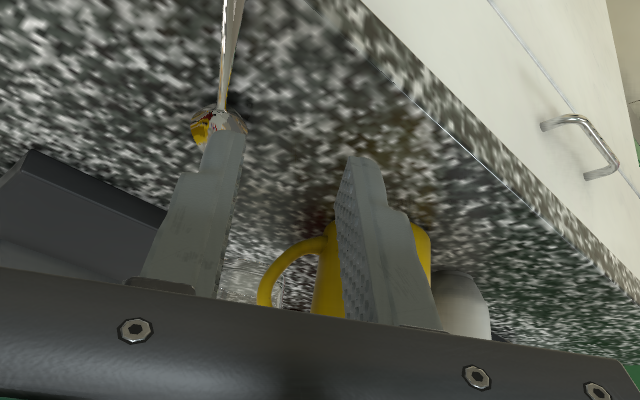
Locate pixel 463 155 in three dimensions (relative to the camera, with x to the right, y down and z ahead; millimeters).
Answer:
(75, -23, 263)

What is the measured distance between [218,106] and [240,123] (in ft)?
0.085

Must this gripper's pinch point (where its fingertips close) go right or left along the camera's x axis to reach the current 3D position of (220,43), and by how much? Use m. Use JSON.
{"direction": "left", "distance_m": 0.033}

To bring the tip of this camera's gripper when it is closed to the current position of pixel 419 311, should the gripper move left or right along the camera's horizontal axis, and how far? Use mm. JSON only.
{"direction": "right", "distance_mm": 30}

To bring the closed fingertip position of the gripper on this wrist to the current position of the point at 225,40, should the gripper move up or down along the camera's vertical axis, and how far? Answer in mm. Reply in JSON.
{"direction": "up", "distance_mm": 54}

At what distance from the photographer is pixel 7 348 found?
6.2cm

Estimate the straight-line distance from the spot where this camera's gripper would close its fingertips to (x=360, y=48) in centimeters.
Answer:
7.5

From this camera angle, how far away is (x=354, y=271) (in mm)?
125

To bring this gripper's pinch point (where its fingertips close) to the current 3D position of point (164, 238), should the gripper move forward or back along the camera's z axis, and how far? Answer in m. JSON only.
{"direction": "back", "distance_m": 0.059}

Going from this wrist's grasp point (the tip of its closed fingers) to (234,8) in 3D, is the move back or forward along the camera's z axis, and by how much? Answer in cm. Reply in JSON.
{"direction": "forward", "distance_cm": 2.6}

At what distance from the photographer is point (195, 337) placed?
7.0cm

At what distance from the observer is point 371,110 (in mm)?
241

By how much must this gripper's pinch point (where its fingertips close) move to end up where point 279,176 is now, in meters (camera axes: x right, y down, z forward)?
(-0.015, -0.005, 0.142)

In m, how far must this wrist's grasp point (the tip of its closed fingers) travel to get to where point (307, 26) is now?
0.070

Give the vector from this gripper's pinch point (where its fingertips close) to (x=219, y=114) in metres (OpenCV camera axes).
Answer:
(-0.042, -0.034, 0.090)

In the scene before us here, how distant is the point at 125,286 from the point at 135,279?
0.015m

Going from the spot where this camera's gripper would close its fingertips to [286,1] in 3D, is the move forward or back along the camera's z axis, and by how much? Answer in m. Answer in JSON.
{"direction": "forward", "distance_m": 0.027}

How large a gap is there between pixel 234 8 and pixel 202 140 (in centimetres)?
9.3

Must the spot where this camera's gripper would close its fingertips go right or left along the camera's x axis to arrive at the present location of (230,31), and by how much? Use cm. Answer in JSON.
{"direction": "left", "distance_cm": 2.6}

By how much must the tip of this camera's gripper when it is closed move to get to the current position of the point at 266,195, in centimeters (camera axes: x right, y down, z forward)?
(-2.6, 0.7, 16.6)
